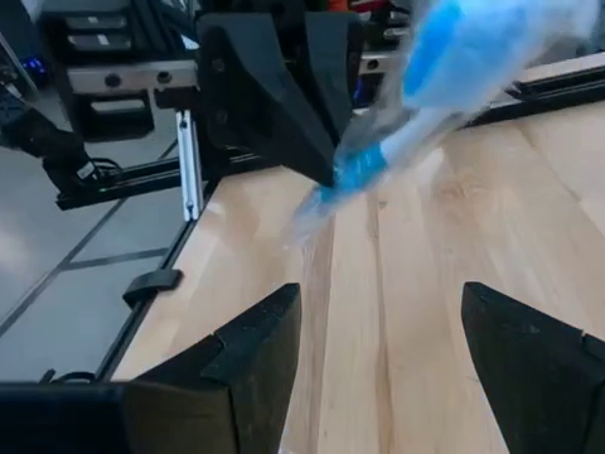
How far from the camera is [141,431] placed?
3.9 cm

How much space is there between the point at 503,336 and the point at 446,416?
0.19 m

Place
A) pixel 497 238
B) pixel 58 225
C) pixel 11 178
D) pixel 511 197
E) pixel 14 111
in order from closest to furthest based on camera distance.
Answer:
pixel 497 238
pixel 511 197
pixel 14 111
pixel 58 225
pixel 11 178

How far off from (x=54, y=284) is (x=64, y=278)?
0.169 ft

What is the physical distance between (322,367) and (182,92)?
206mm

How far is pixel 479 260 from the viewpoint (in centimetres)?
33.3

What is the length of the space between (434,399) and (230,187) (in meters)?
0.42

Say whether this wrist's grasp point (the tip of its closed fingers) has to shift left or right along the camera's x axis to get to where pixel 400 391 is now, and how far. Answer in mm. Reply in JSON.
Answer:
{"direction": "right", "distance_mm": 43}

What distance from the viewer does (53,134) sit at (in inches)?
24.77

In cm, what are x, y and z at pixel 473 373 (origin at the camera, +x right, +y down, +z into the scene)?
(11.1, 9.6, 25.5)

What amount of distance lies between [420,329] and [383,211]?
0.17 m

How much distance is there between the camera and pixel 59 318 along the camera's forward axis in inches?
74.91

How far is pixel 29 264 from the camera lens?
2.42 metres

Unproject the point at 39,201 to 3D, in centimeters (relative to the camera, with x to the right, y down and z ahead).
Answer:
(-193.0, -19.0, 318.4)

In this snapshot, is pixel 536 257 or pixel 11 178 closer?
pixel 536 257

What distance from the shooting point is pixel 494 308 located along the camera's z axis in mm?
83

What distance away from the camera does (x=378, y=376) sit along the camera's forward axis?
0.28 metres

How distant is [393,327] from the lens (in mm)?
305

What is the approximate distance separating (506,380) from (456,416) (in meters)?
0.18

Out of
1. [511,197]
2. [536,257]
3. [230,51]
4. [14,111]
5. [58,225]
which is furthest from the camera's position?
[58,225]

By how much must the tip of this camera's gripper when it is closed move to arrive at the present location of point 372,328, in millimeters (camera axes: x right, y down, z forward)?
(34, 60, 203)

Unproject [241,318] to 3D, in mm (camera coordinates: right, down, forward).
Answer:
(-12, 18, 83)

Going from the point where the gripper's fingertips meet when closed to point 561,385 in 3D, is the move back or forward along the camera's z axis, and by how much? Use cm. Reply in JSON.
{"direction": "back", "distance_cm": 4.6}

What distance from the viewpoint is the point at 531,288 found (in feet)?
0.96

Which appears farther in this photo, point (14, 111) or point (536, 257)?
point (14, 111)

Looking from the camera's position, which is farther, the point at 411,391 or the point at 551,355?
the point at 411,391

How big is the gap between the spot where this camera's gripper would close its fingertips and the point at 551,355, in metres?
0.05
